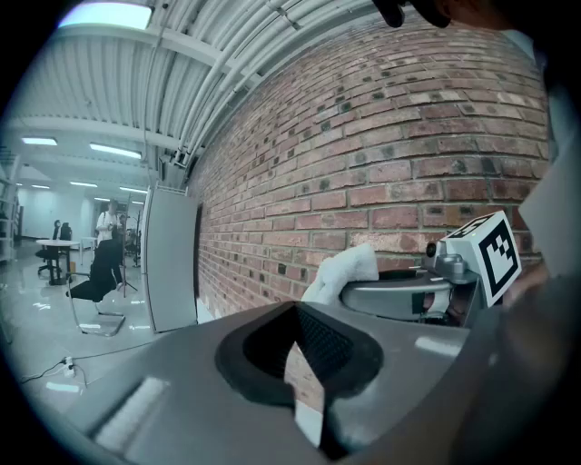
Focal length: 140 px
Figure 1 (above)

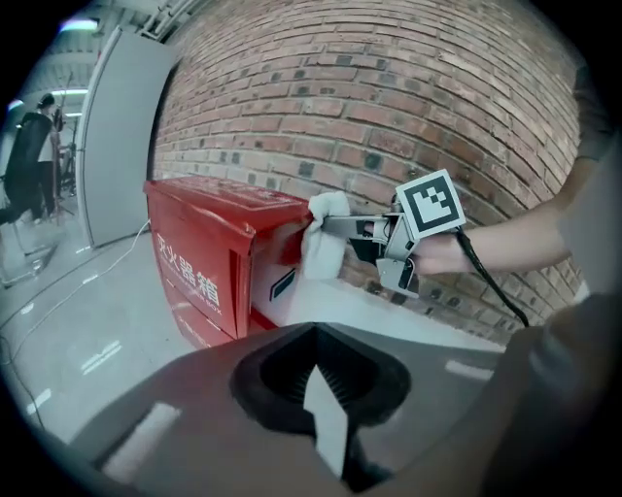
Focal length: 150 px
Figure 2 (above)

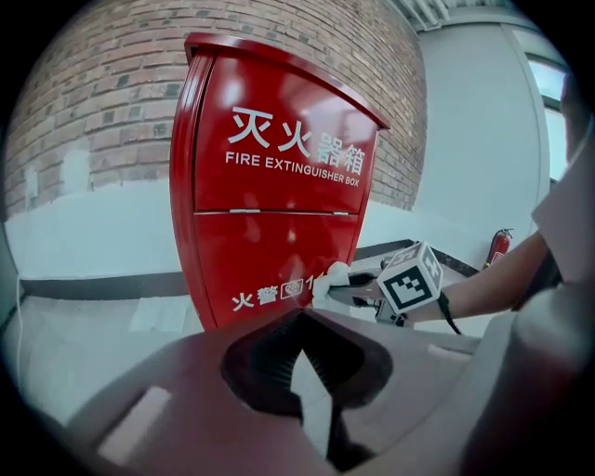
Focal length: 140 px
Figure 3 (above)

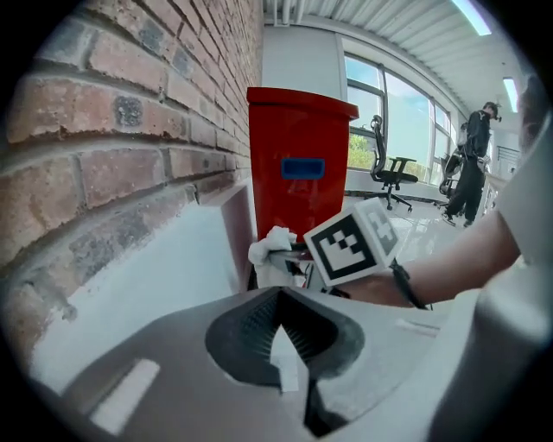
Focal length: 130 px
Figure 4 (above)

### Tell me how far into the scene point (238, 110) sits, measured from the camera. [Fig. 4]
43.9 centimetres

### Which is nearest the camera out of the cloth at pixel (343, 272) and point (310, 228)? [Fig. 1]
the cloth at pixel (343, 272)

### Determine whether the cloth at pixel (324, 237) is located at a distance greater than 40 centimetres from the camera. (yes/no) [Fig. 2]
no

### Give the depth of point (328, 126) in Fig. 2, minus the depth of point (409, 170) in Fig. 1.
5.2 centimetres

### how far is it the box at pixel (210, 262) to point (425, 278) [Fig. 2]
45.9 centimetres

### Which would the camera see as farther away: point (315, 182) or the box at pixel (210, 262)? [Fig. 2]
point (315, 182)

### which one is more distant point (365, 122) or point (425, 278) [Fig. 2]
point (425, 278)

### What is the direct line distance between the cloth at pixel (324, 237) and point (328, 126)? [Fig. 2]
30.1 centimetres

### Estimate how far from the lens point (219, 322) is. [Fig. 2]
20.9 centimetres

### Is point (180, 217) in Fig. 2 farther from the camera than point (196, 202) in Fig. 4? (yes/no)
no

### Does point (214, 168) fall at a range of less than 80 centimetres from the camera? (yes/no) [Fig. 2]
yes

